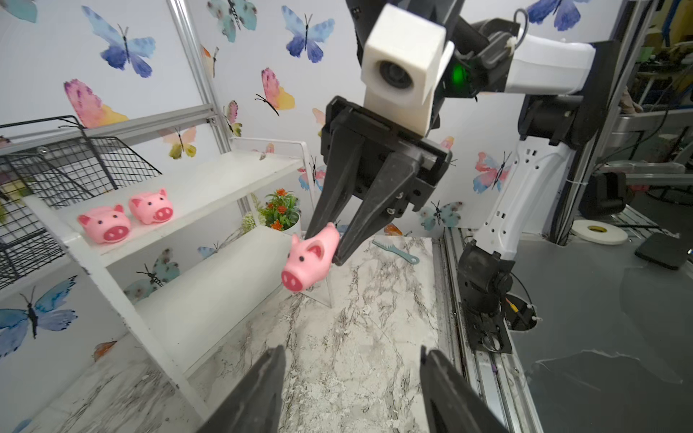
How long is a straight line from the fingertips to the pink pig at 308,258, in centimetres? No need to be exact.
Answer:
6
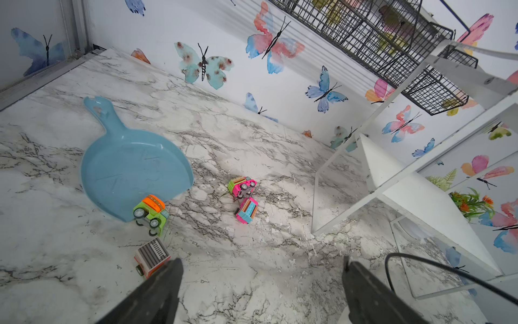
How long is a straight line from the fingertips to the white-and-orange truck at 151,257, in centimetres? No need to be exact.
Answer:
18
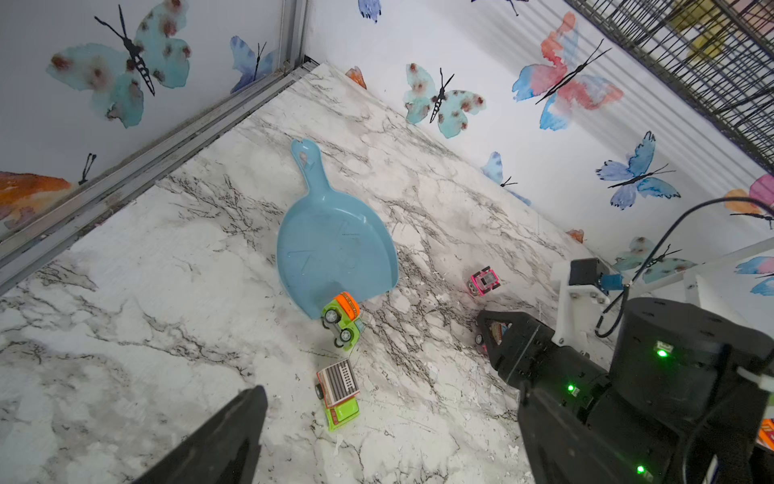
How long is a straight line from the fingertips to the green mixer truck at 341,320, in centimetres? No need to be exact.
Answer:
18
